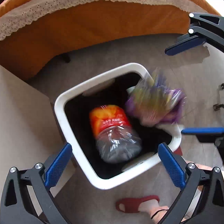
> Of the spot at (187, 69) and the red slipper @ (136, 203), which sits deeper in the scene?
the spot at (187, 69)
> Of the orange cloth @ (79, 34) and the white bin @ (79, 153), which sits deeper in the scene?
the orange cloth
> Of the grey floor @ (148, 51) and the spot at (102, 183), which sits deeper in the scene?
the grey floor @ (148, 51)
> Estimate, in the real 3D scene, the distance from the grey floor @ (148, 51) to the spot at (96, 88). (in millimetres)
544 millimetres
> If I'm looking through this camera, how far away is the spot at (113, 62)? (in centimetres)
53.6 centimetres
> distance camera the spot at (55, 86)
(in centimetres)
50.2 centimetres
